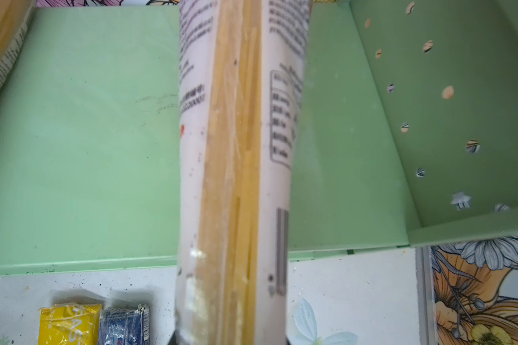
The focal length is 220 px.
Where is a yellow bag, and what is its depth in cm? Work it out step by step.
Location: (68, 323)
Edges: (39, 336), (96, 341)
Size in the image = sqrt((96 - 39)^2 + (341 - 336)^2) = 57 px
True size ≈ 8.2 cm
Distance from the camera = focal length * true size / size in the image = 220 * 8.2 / 57 = 31.6 cm
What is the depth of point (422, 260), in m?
0.403
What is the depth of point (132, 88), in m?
0.161
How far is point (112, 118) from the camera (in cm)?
15.2
